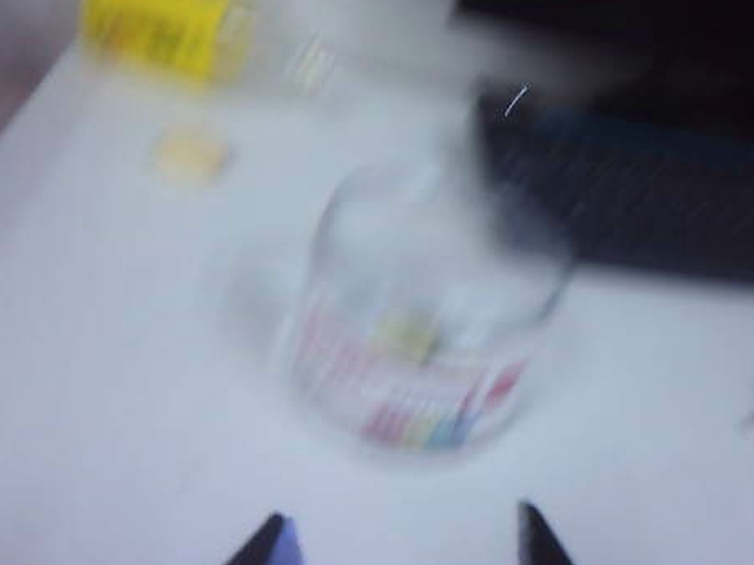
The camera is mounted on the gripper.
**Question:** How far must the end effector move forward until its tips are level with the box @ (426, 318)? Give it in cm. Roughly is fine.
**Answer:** About 14 centimetres along the axis.

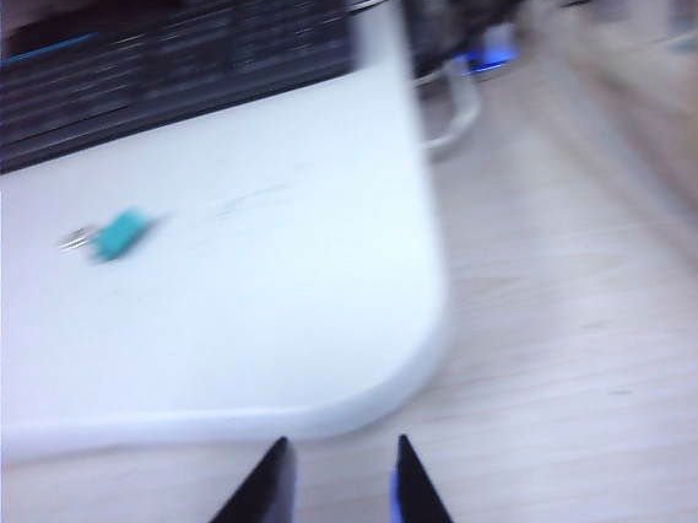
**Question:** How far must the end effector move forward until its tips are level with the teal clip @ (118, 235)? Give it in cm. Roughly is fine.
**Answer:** About 16 centimetres along the axis.

